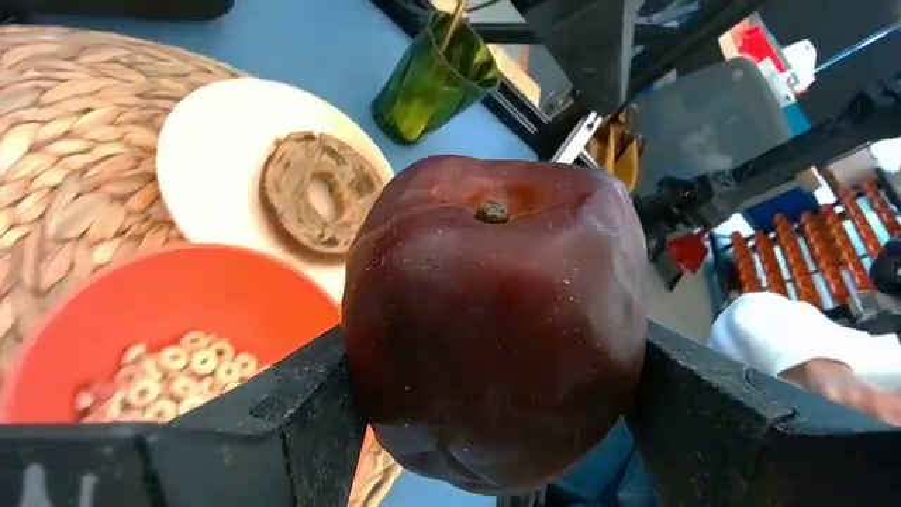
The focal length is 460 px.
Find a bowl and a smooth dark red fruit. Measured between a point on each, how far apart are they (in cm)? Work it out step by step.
Bowl: at (217, 289), depth ≈ 24.3 cm
Smooth dark red fruit: at (493, 303), depth ≈ 7.0 cm
Offset in the image plane ≈ 13.3 cm
Depth offset = 24.3 - 7.0 = 17.3 cm
Distance = √(offset in the image plane² + depth offset²) = √(13.3² + 17.3²) = 21.8 cm
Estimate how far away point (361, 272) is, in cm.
7.5
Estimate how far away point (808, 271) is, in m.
3.238
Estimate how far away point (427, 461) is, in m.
0.086
